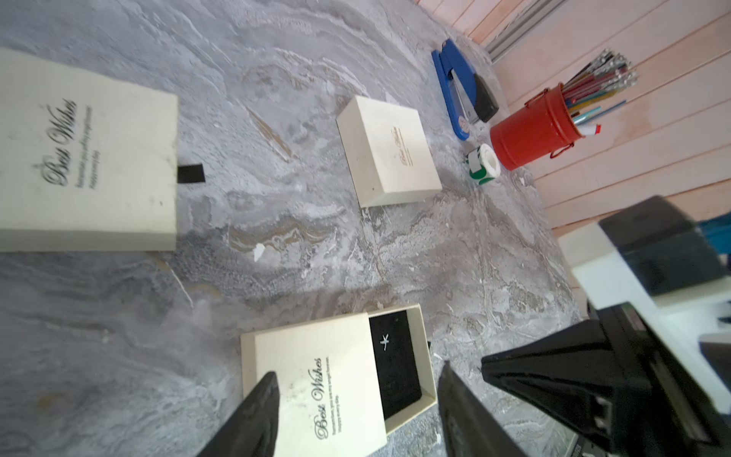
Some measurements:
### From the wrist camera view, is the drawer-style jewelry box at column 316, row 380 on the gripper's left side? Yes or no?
yes

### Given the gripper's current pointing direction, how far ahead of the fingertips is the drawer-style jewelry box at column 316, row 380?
3.4 cm

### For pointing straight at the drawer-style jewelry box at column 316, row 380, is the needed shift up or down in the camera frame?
down

